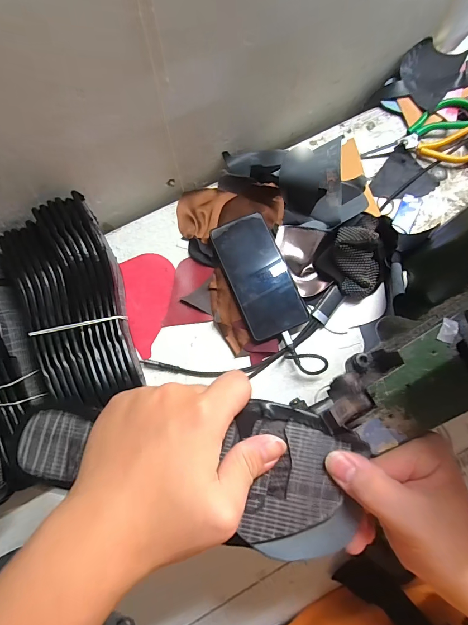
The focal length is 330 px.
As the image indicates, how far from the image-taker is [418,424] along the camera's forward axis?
0.227 metres

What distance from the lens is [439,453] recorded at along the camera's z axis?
0.214 meters

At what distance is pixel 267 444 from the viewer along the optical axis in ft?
0.682

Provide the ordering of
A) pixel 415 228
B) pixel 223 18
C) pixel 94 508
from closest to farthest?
pixel 94 508
pixel 223 18
pixel 415 228

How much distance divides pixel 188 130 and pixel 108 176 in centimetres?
11.6

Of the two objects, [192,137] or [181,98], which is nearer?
[181,98]

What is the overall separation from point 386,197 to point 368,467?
40.4 cm

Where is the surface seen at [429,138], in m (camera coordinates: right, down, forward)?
(0.301, -0.267, 0.506)

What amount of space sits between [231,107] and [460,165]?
1.156ft

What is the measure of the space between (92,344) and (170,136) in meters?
0.270

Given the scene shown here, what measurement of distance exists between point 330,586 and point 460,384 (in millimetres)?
283

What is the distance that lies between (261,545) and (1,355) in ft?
1.017

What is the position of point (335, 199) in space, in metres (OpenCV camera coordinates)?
(0.134, -0.149, 0.434)

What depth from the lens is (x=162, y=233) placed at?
466mm

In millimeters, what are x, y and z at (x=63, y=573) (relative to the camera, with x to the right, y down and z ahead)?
(-79, 122, 153)

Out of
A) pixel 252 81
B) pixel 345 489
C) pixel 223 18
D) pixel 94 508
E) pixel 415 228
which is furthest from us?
pixel 415 228

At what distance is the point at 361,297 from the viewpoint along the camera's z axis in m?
0.423

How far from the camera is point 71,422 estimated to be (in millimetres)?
239

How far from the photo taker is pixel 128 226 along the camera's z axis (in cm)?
46.9

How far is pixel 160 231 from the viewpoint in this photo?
46.6 cm

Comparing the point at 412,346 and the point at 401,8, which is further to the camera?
the point at 401,8

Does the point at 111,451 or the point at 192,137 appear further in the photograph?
the point at 192,137

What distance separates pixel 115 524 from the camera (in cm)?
16.5
